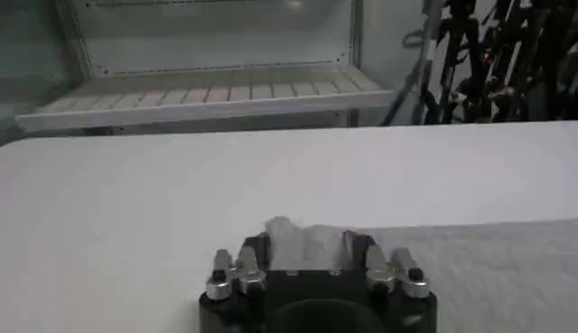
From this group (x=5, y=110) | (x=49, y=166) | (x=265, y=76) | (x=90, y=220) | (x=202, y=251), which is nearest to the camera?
(x=202, y=251)

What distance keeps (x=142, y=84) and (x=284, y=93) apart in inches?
17.67

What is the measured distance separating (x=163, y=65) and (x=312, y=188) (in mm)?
927

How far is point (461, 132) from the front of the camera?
40.4 cm

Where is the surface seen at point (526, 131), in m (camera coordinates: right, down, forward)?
(0.322, -0.053, 0.403)

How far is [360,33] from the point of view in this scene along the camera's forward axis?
3.272 ft

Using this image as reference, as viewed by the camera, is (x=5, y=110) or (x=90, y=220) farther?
(x=5, y=110)

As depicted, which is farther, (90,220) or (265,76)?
(265,76)

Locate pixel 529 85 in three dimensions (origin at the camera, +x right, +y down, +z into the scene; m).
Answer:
(0.877, -0.310, 1.081)

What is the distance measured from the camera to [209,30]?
98.0 cm

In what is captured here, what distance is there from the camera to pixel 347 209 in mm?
268

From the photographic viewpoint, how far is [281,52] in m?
1.041

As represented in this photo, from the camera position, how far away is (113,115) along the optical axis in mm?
700

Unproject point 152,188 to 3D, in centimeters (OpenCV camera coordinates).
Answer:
(-14.0, 1.9, 30.3)

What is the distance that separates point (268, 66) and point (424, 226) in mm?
904

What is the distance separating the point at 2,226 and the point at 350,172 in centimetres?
32.5

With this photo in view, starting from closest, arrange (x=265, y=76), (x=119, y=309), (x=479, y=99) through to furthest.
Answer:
(x=119, y=309) < (x=479, y=99) < (x=265, y=76)

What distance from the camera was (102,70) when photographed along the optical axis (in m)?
0.996

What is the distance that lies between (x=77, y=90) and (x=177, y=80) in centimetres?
29.0

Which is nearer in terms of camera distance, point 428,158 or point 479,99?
point 428,158

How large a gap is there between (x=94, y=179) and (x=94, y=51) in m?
0.876

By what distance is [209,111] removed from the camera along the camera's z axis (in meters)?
0.728

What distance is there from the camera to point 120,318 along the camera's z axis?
0.181 meters
